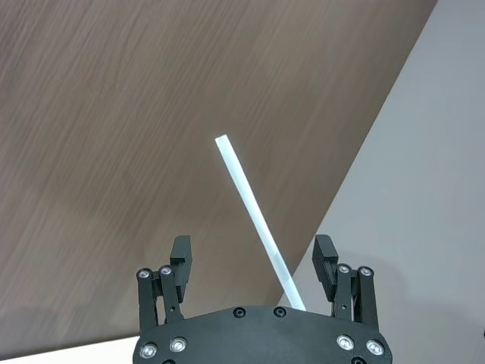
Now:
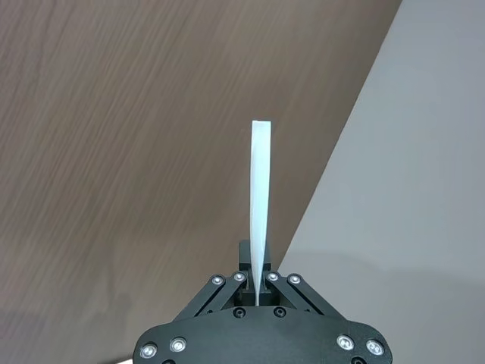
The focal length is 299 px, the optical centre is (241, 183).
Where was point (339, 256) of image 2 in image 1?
[358, 257]
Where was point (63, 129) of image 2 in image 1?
[129, 125]
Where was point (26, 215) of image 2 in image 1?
[95, 194]
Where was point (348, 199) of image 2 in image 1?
[369, 203]
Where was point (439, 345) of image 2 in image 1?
[455, 348]
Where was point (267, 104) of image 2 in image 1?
[295, 109]
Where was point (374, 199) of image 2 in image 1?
[395, 203]
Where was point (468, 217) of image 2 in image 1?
out of view
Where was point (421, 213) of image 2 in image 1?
[441, 219]
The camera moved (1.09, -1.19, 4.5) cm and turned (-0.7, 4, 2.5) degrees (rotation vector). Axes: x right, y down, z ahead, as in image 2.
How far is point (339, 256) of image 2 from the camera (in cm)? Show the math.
Match in image 1: (358, 257)
Lens distortion: small
Without the rotation = (358, 257) rotated by (0.7, -4, -2.5) degrees = (337, 247)
Shift in y = 247 - 256 = -9 px, too small to triangulate
Depth: about 68.1 cm
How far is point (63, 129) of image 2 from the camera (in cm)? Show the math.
Match in image 1: (129, 125)
Lens distortion: small
Without the rotation = (129, 125) rotated by (0.7, -4, -2.5) degrees = (102, 125)
Shift in x = 102 - 63 = 39 px
Pixels from centre = 102 - 241 = -139 px
Depth = (focal length * move right - pixels from centre * move ahead) / shift = (299 * 1.09 - (-139) * 4.5) / 39 = (325.91 - (-625.5)) / 39 = 951.41 / 39 = 24.4 cm
